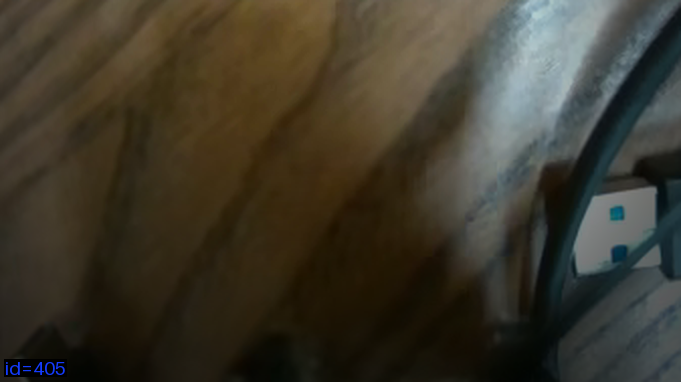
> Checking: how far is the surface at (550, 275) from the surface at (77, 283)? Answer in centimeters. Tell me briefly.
Around 7.0 cm.
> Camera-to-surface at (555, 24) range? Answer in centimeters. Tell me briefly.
8.5 cm, roughly.
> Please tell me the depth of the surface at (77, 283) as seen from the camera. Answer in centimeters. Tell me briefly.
Roughly 10.3 cm.
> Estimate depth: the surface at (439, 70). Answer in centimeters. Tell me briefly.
8.8 cm from the camera.
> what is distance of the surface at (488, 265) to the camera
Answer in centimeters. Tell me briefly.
9.8 cm, roughly.
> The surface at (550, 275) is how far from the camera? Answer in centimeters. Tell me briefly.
9.5 cm from the camera.
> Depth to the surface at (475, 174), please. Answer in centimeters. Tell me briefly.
Close to 9.3 cm.
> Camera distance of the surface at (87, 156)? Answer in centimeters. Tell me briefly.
Its depth is about 9.6 cm.
